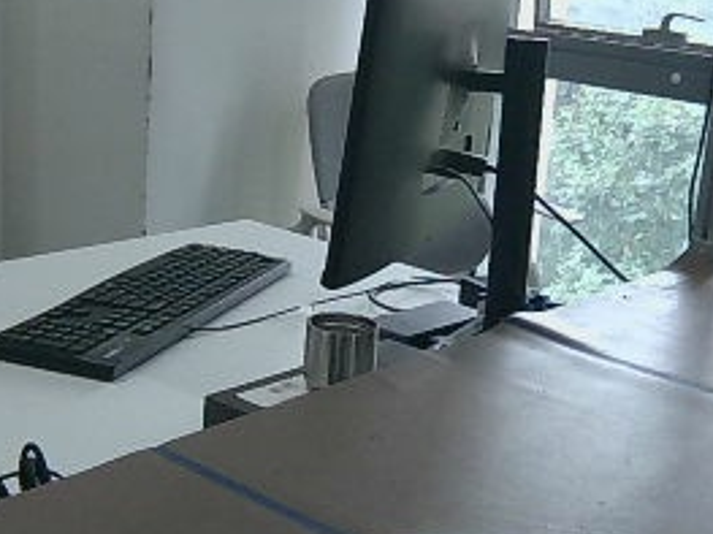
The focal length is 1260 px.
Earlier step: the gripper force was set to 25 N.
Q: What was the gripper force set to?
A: The gripper force was set to 25 N.
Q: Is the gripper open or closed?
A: The gripper isn't visible in the photo, so I can't tell.
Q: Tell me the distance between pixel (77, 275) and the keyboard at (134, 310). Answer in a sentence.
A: A string stretched from pixel (77, 275) to the keyboard at (134, 310) would measure 0.20 meters.
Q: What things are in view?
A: Keyboard, monitor, metal cup, chair, desk, cables, window, brown-covered surface
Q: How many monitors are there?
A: There is one monitor.
